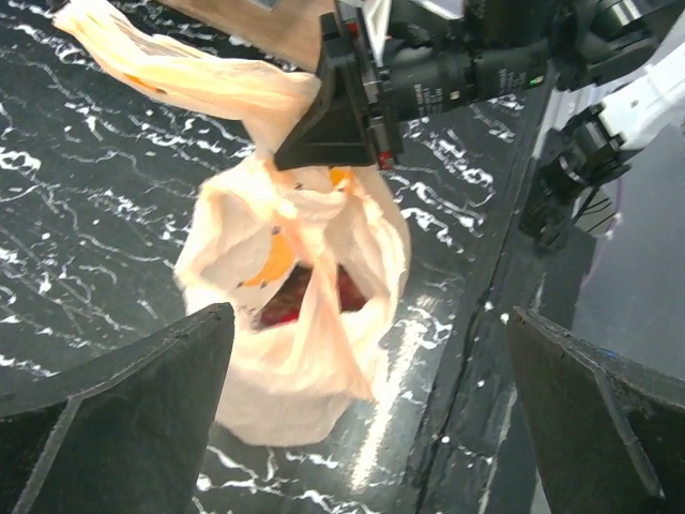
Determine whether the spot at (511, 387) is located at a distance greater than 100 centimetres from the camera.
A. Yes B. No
B
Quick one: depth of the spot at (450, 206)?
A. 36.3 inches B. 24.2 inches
B
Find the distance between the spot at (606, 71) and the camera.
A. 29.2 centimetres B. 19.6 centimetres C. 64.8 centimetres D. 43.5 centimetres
A
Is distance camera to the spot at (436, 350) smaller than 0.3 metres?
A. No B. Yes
A
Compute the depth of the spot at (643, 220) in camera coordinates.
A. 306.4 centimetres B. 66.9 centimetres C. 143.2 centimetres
B
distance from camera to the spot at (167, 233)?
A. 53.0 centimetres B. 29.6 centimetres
A
